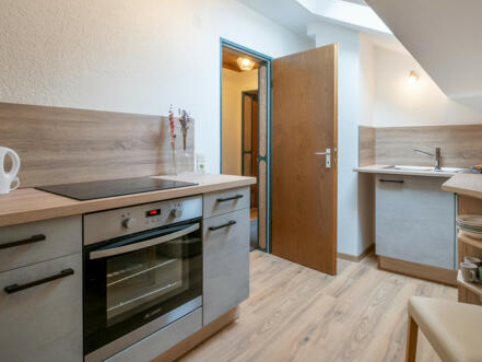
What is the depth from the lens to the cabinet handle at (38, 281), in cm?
101.3
